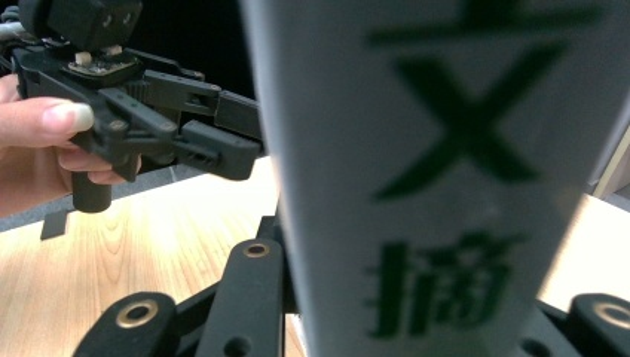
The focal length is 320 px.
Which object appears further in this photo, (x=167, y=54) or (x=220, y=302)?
(x=167, y=54)

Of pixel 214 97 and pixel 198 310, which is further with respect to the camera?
pixel 214 97

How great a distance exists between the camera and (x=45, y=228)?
339mm

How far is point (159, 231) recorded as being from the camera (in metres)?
0.33

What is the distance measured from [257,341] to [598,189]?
1.61 meters

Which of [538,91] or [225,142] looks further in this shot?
[225,142]

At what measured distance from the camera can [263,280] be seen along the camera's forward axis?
7.0cm

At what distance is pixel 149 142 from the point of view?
159 millimetres

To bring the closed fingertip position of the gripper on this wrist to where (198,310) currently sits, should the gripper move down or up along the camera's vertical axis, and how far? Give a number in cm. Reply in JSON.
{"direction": "down", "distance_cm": 2.3}

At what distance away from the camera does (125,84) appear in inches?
7.76

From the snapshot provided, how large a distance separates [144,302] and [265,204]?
0.30 meters

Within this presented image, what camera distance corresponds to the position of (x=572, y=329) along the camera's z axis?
65mm

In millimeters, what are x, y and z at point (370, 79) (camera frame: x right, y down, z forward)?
(7, -13, 41)

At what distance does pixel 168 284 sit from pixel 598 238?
0.40 metres

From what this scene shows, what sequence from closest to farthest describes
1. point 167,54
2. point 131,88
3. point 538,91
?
point 538,91
point 131,88
point 167,54

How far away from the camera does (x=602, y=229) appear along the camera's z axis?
12.36 inches

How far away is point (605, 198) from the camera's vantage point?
127.9 centimetres

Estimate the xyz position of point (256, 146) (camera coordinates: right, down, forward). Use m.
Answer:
(-0.031, -0.017, 0.174)

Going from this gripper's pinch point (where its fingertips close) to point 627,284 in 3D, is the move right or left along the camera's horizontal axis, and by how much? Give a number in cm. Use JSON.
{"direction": "right", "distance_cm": 24.5}

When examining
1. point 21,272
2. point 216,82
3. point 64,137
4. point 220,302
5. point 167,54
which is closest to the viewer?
point 220,302

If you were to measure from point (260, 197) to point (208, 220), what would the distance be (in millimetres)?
65

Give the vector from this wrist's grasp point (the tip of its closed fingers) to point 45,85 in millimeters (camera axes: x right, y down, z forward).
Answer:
(-144, -53, 49)

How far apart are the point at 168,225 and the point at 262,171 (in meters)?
0.13

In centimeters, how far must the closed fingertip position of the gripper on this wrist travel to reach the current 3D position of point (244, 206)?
26.8

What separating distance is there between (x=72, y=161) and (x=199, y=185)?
214 mm

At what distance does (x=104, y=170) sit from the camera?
0.656ft

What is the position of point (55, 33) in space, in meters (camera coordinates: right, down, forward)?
(-0.136, -0.077, 0.169)
